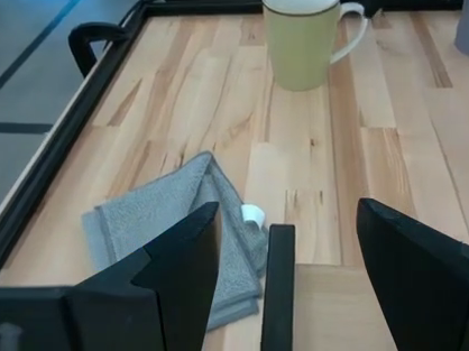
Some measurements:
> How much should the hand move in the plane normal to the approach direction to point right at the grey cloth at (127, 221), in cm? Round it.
You'd move 14 centimeters left and 13 centimeters down.
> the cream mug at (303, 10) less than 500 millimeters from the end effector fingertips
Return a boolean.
True
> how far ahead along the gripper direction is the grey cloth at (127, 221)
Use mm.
Still 215 millimeters.
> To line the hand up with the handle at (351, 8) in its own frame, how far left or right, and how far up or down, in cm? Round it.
To center the handle at (351, 8) on the tool axis, the gripper moves 11 centimeters right and 7 centimeters up.
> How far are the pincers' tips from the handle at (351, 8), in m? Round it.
My estimate: 0.42 meters.
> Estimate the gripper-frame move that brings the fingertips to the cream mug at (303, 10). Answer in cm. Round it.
Go 5 centimeters right, 7 centimeters up and 39 centimeters forward.
